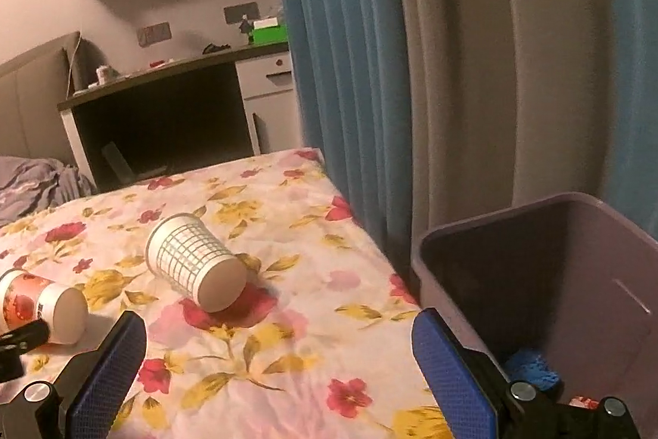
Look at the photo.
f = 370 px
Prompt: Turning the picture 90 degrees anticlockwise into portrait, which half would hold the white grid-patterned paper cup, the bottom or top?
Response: bottom

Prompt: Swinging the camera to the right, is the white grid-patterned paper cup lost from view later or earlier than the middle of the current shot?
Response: earlier

